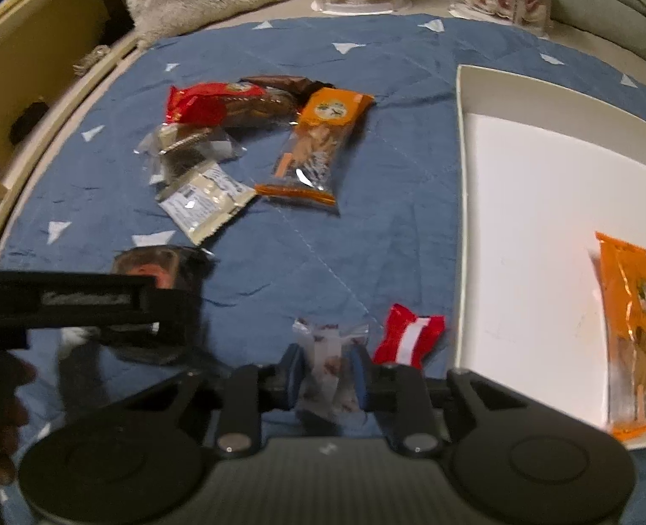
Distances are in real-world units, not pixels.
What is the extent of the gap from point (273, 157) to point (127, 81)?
36.2 centimetres

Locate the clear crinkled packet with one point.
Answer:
(328, 365)

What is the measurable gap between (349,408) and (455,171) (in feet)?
0.613

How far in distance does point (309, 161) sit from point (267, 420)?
0.175 m

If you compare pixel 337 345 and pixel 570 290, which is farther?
pixel 570 290

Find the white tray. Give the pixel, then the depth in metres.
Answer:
[539, 183], 0.198 metres

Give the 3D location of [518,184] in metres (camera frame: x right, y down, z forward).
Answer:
(0.149, -0.062, 0.202)

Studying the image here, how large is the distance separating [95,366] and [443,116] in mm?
353

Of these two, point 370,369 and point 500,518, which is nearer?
point 500,518

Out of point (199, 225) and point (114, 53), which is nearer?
point (199, 225)

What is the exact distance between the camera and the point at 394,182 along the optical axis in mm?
226

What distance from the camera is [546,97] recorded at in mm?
197

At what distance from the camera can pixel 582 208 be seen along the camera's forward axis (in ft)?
0.595

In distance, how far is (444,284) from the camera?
183 mm

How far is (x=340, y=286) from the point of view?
19.5 cm

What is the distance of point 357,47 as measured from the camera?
320mm

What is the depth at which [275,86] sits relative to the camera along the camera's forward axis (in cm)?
26.6

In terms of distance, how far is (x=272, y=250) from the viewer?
0.216 meters

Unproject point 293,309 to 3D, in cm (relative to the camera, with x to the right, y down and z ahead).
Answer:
(-1.8, 2.9, 19.2)
